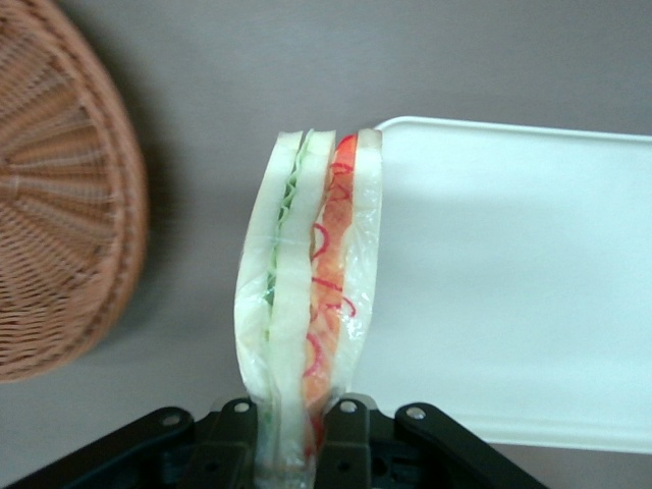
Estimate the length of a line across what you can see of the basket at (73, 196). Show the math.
Physical size ≈ 21.0 cm
Edges: (73, 28), (73, 359)
Apparent size = 359 - 28 = 331 px
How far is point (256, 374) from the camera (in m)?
0.12
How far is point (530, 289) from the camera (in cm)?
31.2
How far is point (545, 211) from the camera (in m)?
0.29
